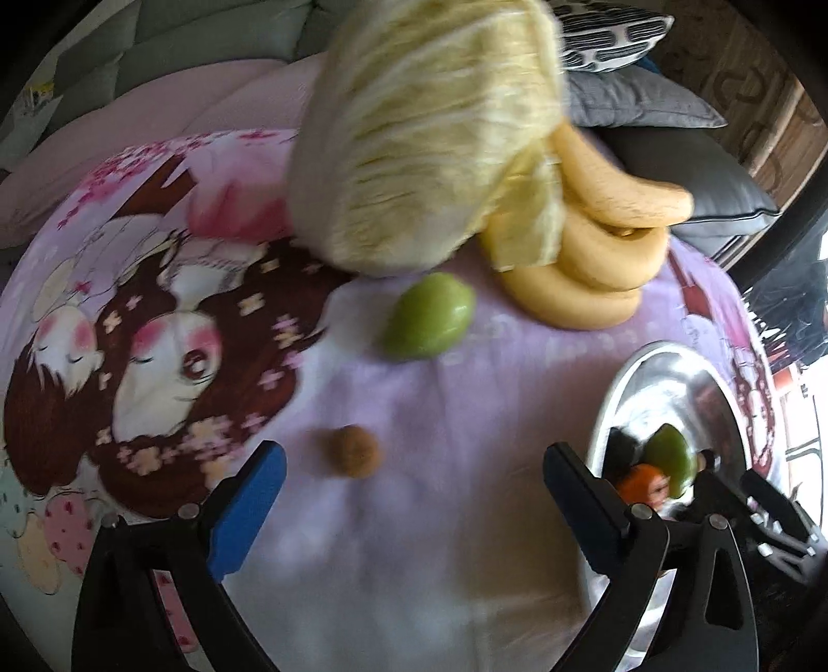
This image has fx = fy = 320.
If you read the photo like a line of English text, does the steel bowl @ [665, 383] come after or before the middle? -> after
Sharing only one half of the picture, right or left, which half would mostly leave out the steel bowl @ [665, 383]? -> left
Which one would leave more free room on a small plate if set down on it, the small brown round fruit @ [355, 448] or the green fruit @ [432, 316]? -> the small brown round fruit
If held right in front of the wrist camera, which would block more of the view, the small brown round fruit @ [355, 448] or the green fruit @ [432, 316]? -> the green fruit
